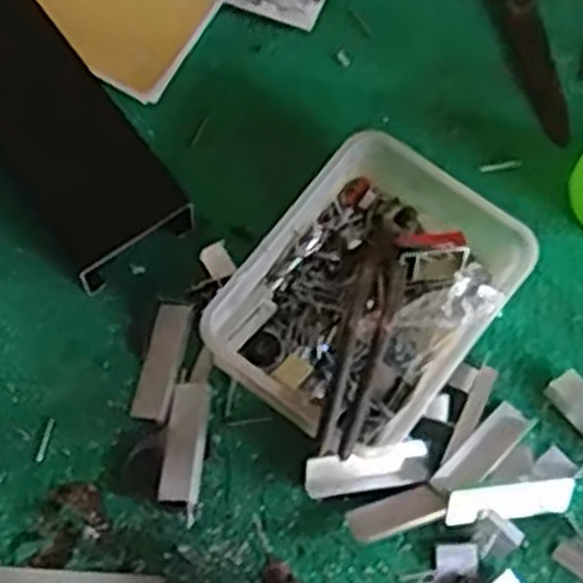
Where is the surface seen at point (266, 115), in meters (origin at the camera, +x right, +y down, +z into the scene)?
(-0.024, -0.147, 0.800)

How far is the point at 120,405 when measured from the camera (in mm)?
675

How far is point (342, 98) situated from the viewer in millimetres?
823

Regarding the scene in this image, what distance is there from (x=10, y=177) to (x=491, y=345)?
1.355ft

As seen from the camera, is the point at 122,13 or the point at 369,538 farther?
the point at 122,13

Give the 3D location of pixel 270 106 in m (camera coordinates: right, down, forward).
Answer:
(-0.021, -0.155, 0.804)

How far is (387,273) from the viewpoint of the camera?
0.707 metres

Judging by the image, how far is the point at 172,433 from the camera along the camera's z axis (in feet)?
2.192

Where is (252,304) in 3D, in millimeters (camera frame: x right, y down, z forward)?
(-30, 10, 682)

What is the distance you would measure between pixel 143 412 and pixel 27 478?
0.335 ft

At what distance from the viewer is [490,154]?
0.810 m

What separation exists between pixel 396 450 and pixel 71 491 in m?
0.245

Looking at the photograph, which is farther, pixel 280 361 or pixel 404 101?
pixel 404 101

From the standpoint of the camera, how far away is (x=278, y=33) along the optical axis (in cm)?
82.9

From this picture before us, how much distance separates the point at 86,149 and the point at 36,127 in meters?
0.048

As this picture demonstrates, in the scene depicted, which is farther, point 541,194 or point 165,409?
point 541,194

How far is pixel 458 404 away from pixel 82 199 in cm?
34.0

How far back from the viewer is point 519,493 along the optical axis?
67.4cm

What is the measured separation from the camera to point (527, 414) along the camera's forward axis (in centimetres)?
71.3

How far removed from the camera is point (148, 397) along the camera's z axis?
0.678 m

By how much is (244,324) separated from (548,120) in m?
0.332
